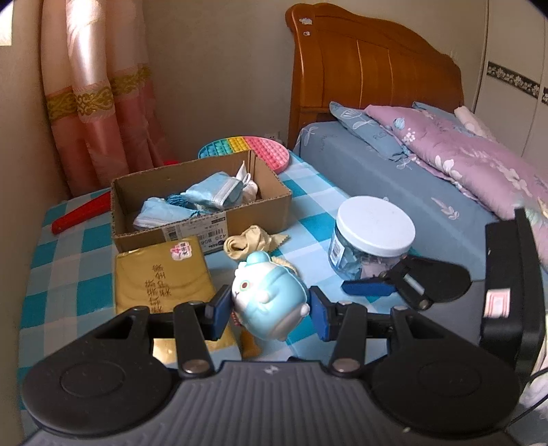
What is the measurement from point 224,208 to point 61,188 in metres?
0.492

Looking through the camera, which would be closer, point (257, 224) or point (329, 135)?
point (257, 224)

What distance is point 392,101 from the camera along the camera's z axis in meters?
1.227

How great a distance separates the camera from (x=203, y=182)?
11.78 inches

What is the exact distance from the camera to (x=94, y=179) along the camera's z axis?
51.2 cm

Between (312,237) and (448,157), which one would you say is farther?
(448,157)

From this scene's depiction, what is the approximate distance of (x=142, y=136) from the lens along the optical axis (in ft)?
1.855

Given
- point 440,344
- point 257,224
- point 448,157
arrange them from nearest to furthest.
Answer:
point 440,344, point 257,224, point 448,157

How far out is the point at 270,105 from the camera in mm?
1164

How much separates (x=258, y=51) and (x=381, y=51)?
0.705 m

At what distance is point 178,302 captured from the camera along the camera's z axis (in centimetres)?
19.3

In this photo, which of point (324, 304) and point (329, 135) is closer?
point (324, 304)

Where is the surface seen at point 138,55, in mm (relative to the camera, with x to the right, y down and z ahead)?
(-386, -507, 535)

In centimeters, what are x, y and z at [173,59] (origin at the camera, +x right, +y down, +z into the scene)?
(-40.7, -70.6, 82.7)

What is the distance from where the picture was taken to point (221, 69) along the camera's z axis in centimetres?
95.2

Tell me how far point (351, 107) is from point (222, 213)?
3.754 ft

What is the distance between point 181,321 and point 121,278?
165 millimetres

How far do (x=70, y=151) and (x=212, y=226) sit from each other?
0.468 metres

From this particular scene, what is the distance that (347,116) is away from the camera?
1.027 metres

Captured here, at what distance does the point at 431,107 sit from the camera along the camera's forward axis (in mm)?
1237

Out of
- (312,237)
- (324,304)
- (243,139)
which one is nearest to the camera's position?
(324,304)

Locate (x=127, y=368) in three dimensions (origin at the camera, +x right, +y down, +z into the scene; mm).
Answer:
(-38, 37, 53)

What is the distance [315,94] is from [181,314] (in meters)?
1.161
